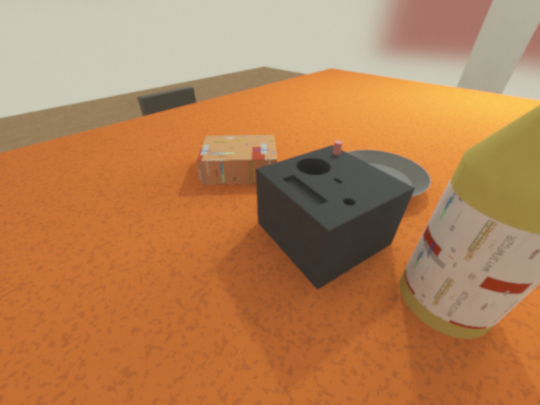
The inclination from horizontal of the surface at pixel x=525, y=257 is 90°.
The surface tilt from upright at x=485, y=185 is 1°.
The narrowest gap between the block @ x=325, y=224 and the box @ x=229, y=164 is 6 centimetres.
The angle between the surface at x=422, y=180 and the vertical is 47°.
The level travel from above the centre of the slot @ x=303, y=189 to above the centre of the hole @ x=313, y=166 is 4 centimetres.
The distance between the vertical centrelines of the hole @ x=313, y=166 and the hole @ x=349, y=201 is 6 centimetres.
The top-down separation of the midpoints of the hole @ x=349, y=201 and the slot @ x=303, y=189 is 4 centimetres.
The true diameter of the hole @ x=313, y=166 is 3 centimetres.
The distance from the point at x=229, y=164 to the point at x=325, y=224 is 19 centimetres.
